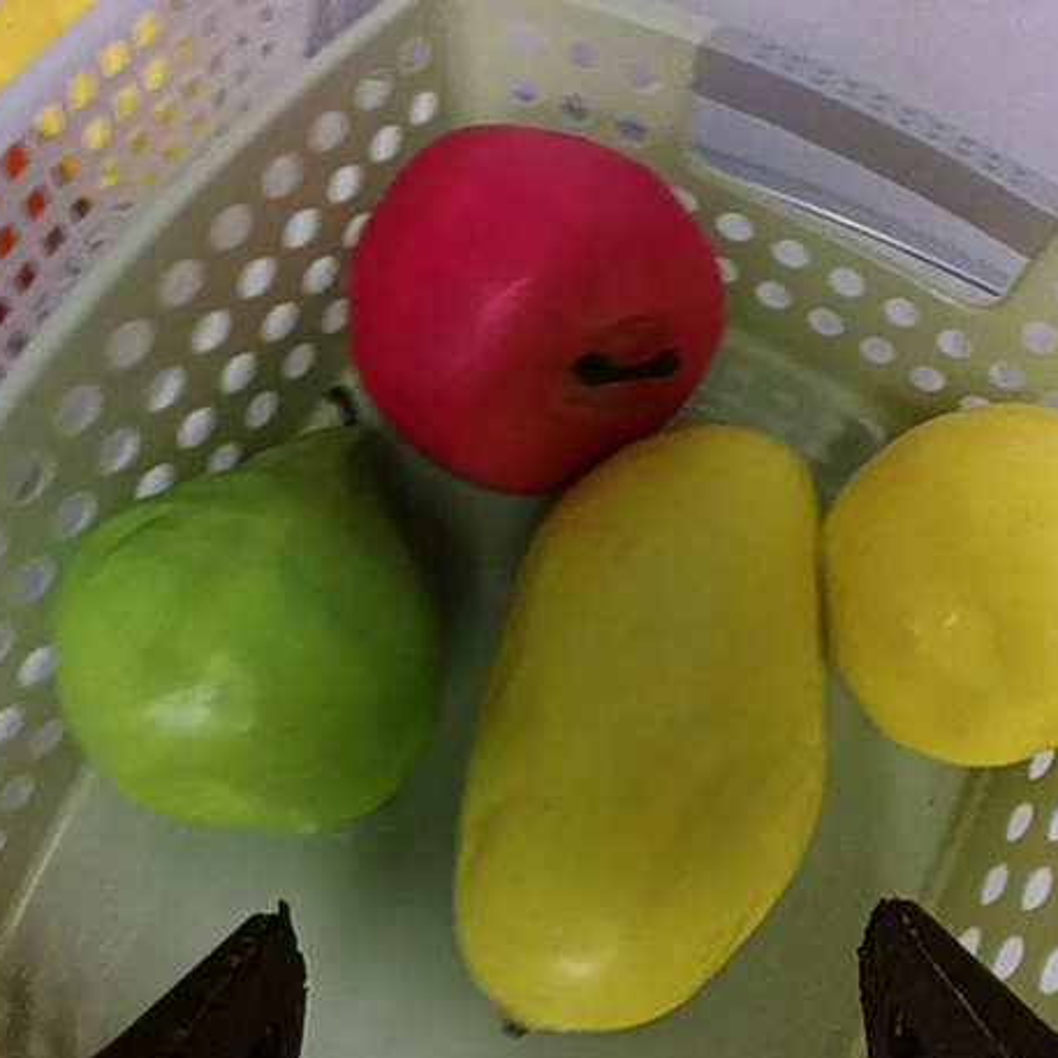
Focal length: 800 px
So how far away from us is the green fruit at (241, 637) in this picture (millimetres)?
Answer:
Its depth is about 118 millimetres.
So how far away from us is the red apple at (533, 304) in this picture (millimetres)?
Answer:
Its depth is about 128 millimetres.
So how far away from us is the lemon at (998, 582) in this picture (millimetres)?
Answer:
Its depth is about 126 millimetres.
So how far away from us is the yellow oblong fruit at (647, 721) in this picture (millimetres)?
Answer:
Its depth is about 117 millimetres.
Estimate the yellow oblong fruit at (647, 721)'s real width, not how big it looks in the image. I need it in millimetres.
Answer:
Somewhere near 60 millimetres.
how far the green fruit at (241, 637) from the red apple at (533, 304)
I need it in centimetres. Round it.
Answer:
About 7 centimetres apart.
